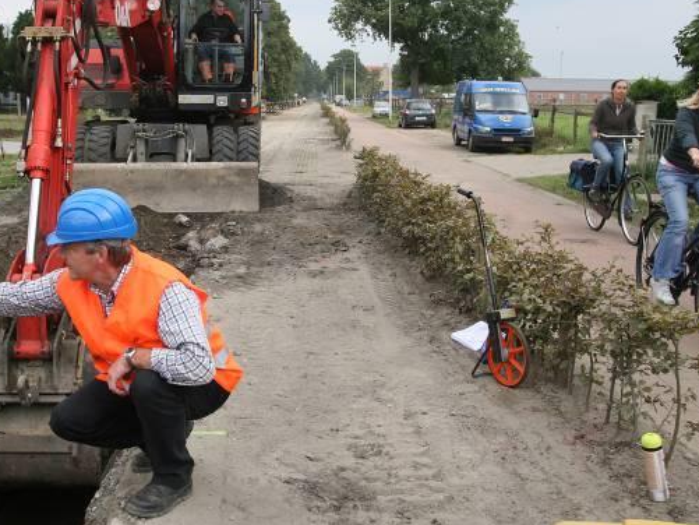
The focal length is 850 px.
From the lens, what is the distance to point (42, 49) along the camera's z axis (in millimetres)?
5918

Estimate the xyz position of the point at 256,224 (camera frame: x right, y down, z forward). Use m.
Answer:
(-1.25, -0.51, 11.24)

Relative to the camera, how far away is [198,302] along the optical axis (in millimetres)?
3479

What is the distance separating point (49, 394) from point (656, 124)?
45.5 ft

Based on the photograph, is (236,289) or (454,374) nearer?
(454,374)

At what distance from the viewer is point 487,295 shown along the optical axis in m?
6.16

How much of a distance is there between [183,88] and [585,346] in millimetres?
8787

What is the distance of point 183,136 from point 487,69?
53.2m

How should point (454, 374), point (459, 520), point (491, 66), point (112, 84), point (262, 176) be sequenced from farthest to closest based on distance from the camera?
point (491, 66)
point (262, 176)
point (112, 84)
point (454, 374)
point (459, 520)

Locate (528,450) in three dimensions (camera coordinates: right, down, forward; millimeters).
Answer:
(927, 976, 4525)

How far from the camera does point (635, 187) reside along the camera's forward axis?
34.7 ft

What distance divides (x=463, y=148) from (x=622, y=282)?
77.9 ft

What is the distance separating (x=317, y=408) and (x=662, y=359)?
1.96 metres

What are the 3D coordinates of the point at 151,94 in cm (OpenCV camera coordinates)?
(-296, -251, 1245)

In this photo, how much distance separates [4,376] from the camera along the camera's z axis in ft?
15.4

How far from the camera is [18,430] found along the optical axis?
4.73 m

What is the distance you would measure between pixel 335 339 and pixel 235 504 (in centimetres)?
270

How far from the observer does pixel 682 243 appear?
654 cm

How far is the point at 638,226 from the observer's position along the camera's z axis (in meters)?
11.3

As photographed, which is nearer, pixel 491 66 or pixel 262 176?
pixel 262 176

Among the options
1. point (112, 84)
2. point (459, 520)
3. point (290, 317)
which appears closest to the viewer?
point (459, 520)

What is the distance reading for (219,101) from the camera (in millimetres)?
12223

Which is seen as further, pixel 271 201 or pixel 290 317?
pixel 271 201
